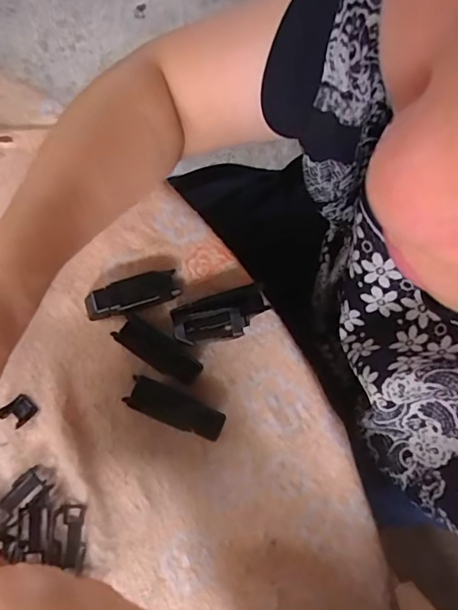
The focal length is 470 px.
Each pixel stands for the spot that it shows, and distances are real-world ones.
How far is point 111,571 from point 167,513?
4.9 cm

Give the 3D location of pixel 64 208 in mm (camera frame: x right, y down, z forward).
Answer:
(-95, -56, 271)

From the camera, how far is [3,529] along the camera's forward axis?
0.294m

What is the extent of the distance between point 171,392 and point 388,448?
0.519ft

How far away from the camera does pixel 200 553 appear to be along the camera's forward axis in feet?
0.957

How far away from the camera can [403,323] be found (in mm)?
321

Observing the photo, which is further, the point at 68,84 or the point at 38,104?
the point at 68,84

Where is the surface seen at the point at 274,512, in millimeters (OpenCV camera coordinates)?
(29, 134, 297)

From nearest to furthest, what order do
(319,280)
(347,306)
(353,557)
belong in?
(353,557), (347,306), (319,280)

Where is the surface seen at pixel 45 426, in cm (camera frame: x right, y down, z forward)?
(-12.5, 8.3, 31.3)

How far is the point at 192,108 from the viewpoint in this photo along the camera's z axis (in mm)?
320

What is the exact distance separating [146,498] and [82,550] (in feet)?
0.162

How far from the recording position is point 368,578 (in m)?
0.286

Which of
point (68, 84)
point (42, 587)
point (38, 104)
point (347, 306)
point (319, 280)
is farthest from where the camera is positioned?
point (68, 84)

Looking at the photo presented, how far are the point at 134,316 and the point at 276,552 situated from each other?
0.181m

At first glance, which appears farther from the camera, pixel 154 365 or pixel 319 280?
pixel 319 280

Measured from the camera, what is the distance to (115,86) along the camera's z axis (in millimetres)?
312

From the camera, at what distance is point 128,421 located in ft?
1.024

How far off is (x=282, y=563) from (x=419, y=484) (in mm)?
100

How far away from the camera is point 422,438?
0.303 metres

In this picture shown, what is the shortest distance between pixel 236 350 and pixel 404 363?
11.0 cm

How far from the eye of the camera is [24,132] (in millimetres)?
371

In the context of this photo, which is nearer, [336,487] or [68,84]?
[336,487]
